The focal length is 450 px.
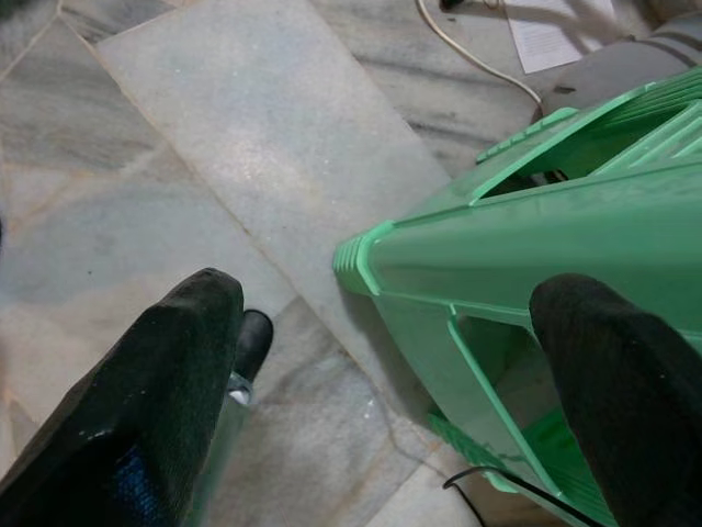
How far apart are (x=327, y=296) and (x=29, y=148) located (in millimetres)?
441

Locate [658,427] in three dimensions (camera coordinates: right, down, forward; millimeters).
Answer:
(43, 24, 63)

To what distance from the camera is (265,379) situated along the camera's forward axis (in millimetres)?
626

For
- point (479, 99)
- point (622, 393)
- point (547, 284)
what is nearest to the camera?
point (622, 393)

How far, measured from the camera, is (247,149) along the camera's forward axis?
24.91 inches

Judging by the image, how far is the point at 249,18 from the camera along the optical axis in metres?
0.64

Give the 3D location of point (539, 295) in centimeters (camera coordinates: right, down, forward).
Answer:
(4.4, 0.8, 10.4)

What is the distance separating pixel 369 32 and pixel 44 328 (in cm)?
61.9

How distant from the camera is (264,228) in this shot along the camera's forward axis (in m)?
0.63

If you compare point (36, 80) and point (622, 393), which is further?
point (36, 80)

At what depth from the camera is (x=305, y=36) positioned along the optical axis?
2.150 feet

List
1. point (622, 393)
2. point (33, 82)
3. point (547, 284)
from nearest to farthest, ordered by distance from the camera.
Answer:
point (622, 393) → point (547, 284) → point (33, 82)

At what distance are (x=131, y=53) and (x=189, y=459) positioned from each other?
2.229 ft

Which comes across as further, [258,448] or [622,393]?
[258,448]

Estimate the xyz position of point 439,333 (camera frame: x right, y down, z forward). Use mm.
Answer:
(74, 62, 380)

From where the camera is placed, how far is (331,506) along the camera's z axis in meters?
0.64

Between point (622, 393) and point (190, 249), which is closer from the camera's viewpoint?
point (622, 393)

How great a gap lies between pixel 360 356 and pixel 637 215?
495 millimetres

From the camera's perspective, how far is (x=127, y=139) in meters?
0.60

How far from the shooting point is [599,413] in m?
0.08

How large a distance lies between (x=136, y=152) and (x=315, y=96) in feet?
0.86

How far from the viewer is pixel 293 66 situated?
2.134 ft

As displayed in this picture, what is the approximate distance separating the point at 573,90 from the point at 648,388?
0.69m
